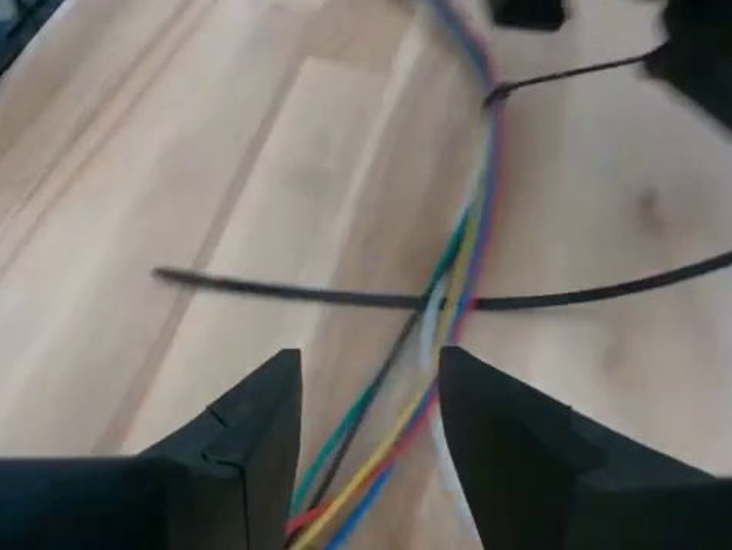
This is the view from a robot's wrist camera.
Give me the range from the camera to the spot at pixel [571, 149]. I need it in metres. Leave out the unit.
0.244
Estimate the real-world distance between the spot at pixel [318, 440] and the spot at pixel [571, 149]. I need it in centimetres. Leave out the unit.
17.7
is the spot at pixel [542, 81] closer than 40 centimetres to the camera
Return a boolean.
True
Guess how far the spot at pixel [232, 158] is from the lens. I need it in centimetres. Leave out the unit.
22.3
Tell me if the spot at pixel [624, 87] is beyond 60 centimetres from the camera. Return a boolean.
False
